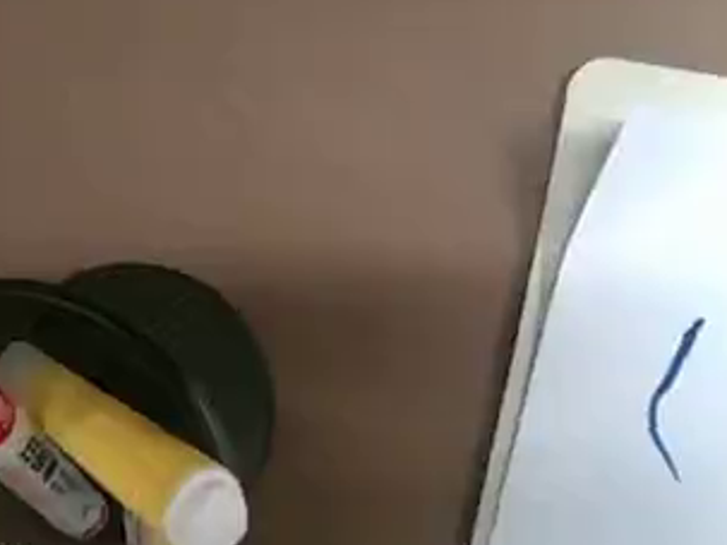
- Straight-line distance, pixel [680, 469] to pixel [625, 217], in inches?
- 2.8 inches.
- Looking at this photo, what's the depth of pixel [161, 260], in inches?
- 10.2 inches.
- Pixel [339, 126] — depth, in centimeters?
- 25.7 centimeters.
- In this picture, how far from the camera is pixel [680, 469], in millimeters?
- 261 millimeters.
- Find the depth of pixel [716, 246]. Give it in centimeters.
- 25.5 centimeters.
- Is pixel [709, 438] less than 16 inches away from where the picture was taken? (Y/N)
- Y.
